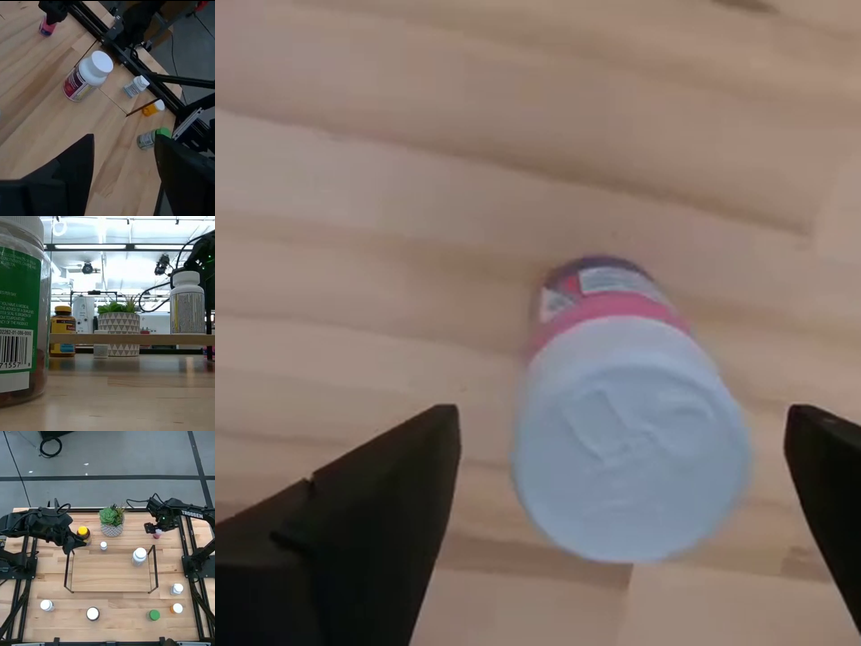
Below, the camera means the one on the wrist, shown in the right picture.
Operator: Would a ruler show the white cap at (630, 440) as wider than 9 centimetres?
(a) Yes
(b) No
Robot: b
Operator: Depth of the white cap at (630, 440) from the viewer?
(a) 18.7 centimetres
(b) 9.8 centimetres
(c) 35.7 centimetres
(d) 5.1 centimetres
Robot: b
